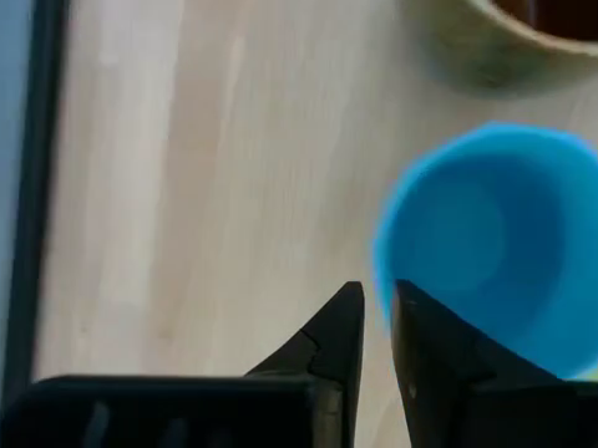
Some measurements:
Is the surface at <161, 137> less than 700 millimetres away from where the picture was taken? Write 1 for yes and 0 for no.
1
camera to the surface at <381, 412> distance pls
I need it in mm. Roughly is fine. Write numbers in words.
Three hundred seventy millimetres
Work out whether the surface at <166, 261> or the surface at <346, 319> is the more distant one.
The surface at <166, 261>
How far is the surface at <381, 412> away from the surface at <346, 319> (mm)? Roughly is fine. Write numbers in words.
Three hundred thirty-eight millimetres
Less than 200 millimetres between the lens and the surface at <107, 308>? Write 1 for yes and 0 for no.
0
